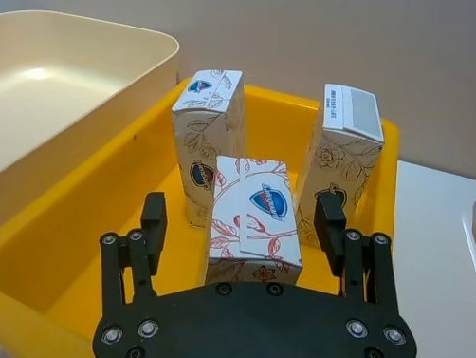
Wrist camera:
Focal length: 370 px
**i need the depth for the large yellow bin at (28, 284)
1. 19.5 cm
2. 6.9 cm
3. 11.6 cm**
1

**Looking at the blue-red logo at (270, 200), how wide is it?
1. 1.5 cm
2. 2.6 cm**
1

**how far the large yellow bin at (28, 284) from the blue-red logo at (270, 200)
1. 13.7 cm
2. 126.9 cm
3. 28.8 cm
4. 60.5 cm**
1

